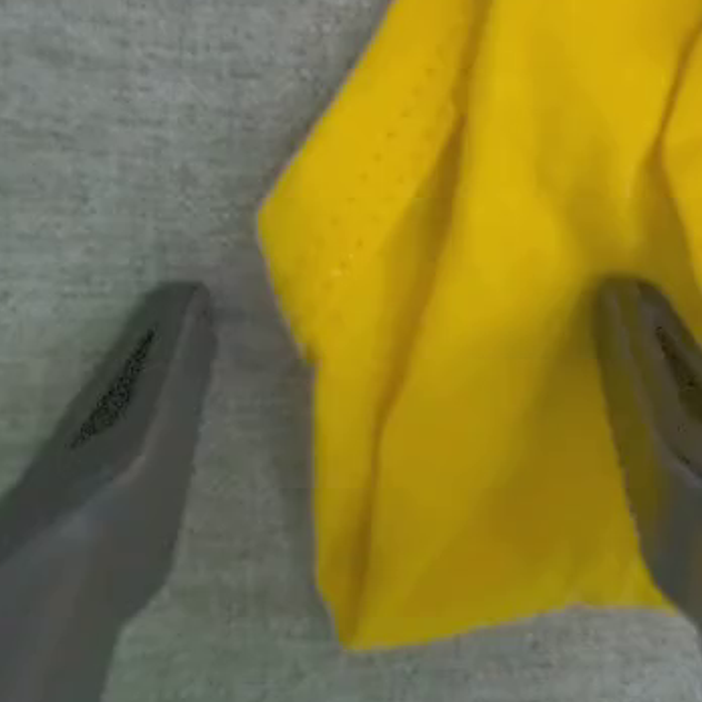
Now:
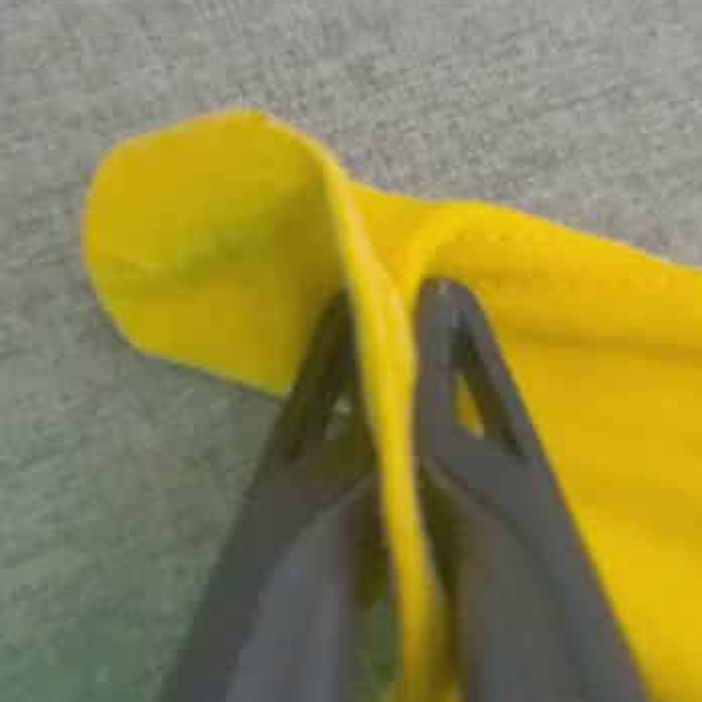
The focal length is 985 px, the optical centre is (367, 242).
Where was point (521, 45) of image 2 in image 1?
out of view
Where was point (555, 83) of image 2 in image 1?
out of view
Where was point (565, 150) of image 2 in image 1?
out of view
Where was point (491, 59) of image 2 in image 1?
out of view
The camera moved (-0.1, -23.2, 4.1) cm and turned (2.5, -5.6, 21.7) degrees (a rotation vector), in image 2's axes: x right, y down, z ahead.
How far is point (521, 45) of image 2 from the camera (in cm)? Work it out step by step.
In image 1: out of view, so can't triangulate
Estimated depth ≈ 10.3 cm
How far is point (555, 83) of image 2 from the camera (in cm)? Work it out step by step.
In image 1: out of view, so can't triangulate
Estimated depth ≈ 10.2 cm
